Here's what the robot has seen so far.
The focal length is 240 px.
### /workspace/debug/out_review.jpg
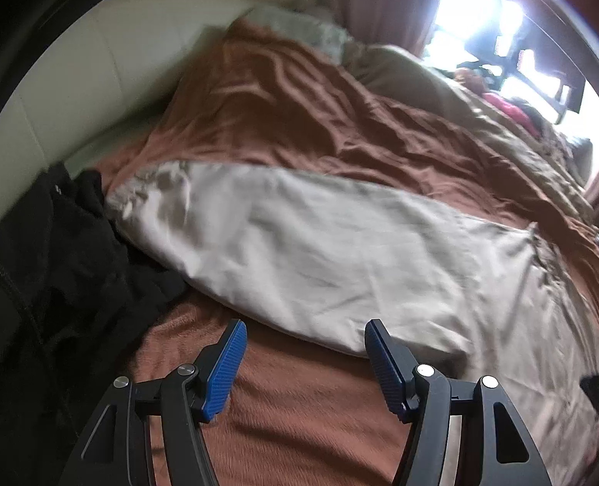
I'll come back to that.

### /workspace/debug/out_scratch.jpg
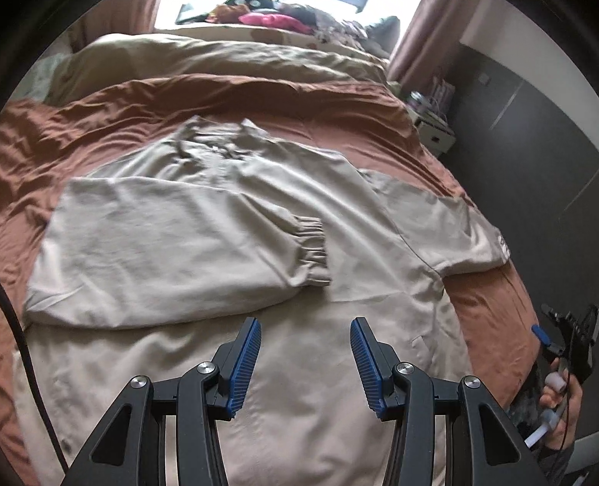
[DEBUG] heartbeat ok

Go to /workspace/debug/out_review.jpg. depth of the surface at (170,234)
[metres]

0.207 m

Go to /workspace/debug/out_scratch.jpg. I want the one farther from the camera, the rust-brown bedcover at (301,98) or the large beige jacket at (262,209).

the rust-brown bedcover

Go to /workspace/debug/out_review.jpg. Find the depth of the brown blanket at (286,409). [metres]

0.131 m

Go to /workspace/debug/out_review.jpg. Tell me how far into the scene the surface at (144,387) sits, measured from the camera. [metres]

0.058 m

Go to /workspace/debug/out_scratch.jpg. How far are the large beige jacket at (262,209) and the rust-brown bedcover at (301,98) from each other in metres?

0.424 m

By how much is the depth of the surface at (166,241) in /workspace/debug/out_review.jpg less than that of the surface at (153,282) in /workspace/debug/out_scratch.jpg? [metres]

0.037 m

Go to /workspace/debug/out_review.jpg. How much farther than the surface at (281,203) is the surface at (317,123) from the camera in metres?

0.110 m

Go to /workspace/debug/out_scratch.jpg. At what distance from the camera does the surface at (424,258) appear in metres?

0.374 m

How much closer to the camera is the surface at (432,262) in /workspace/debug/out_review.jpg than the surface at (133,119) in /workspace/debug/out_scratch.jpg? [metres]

0.174 m

